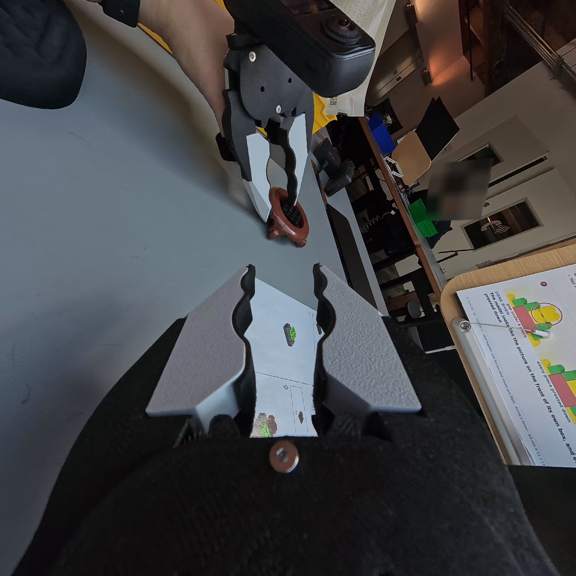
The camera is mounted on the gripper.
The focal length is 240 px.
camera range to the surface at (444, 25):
467.2 centimeters
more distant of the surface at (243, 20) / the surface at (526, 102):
The surface at (526, 102)
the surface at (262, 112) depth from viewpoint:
20.6 centimeters
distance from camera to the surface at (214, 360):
7.6 centimeters
